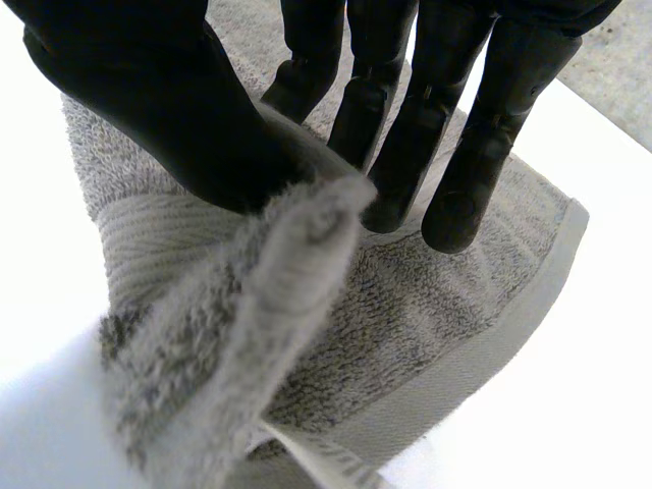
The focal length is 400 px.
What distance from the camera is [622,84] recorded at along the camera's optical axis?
20.94 inches

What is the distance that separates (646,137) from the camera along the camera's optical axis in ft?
1.76

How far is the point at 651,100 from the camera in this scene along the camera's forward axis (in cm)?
52.0

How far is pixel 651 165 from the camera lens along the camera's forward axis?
0.49 m

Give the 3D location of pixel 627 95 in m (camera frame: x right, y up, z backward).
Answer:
(0.408, 0.196, -0.533)

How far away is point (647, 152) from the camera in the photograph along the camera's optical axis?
0.52m

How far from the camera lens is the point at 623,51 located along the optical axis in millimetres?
519

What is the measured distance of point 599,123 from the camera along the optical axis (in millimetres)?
512

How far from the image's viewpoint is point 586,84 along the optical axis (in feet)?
1.83

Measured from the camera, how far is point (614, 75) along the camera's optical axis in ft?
1.75
